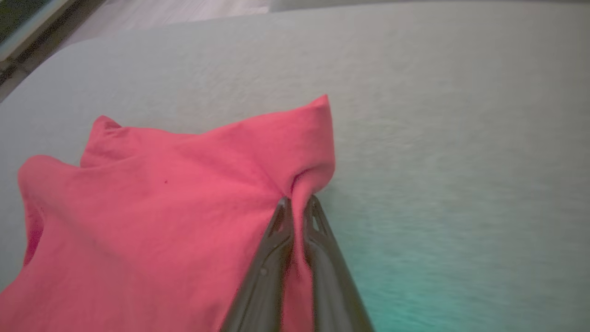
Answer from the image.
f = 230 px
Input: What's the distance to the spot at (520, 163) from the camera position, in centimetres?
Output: 12.0 centimetres
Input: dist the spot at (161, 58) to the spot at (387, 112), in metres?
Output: 0.265 metres
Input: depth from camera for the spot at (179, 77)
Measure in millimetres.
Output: 228 millimetres
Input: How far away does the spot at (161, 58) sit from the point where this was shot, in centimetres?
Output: 26.2 centimetres
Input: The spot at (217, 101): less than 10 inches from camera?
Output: Yes
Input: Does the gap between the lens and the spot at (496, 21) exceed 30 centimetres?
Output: No
